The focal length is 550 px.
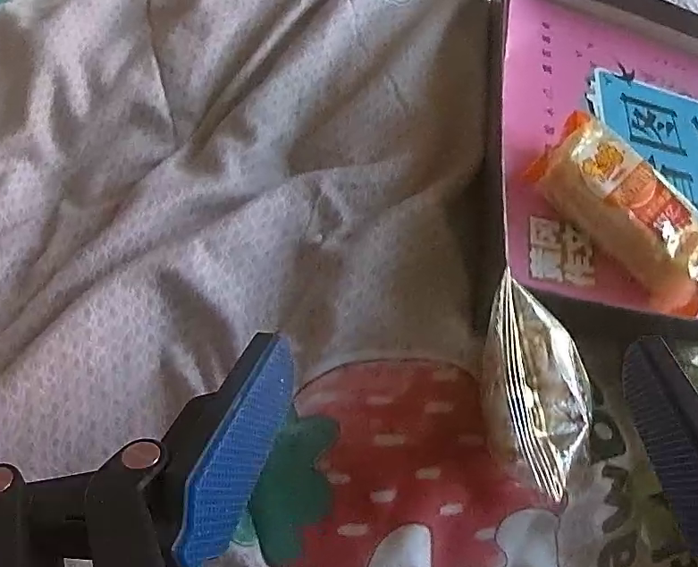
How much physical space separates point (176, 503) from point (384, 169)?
0.167 m

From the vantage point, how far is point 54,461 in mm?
156

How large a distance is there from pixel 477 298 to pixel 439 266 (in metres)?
0.018

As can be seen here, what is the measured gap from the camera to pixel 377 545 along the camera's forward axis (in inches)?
6.20

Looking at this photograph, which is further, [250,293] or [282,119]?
[282,119]

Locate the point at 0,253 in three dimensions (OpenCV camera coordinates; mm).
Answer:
(-139, -5, 187)

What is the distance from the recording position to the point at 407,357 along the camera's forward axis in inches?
7.28

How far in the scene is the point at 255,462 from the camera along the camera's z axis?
0.326 feet

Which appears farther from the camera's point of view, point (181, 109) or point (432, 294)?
point (181, 109)

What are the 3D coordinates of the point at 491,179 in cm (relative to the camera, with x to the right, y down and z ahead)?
(5.5, -4.0, 20.6)

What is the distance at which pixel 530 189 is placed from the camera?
0.228 metres

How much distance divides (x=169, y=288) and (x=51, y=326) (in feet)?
0.143

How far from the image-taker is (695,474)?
0.071 m

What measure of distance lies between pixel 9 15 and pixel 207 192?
0.518 ft

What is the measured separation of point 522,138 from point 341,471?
168 mm

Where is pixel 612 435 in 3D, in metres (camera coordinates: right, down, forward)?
(0.093, 0.059, 0.182)

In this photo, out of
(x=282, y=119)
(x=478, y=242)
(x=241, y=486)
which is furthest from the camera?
(x=282, y=119)

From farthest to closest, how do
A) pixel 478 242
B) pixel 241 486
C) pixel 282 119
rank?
pixel 282 119 > pixel 478 242 > pixel 241 486

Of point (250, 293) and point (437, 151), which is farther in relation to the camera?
point (437, 151)

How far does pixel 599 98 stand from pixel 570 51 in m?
0.036

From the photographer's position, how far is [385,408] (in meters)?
0.176

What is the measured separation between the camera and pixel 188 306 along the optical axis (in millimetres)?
180

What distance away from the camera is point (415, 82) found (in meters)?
0.239
